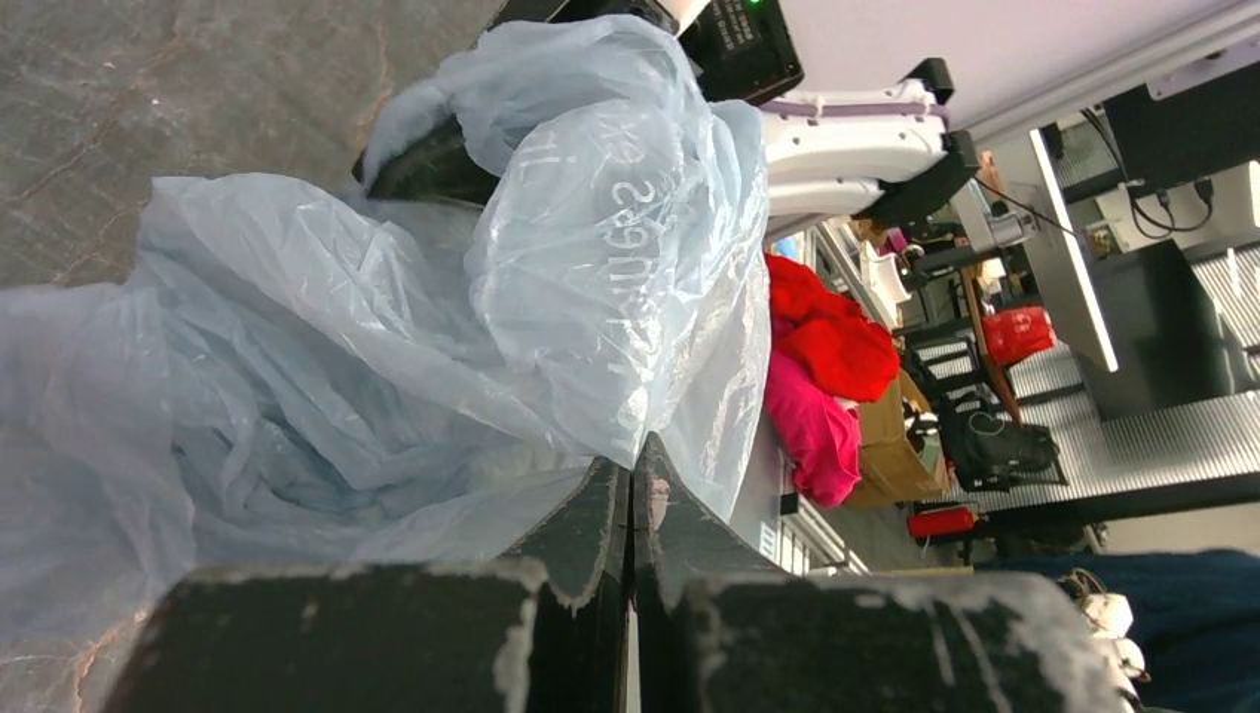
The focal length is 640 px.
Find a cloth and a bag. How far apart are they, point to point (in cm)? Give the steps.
Cloth: at (832, 342), depth ~ 85.1 cm
Bag: at (1017, 327), depth ~ 293.0 cm
Difference across the image ~ 148.0 cm
Depth difference = 293.0 - 85.1 = 207.9 cm
Total distance = sqrt(difference across the image**2 + depth difference**2) = sqrt(148.0**2 + 207.9**2) = 255.2 cm
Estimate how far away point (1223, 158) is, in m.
0.756
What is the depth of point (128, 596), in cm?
28.2
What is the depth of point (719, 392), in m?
0.165
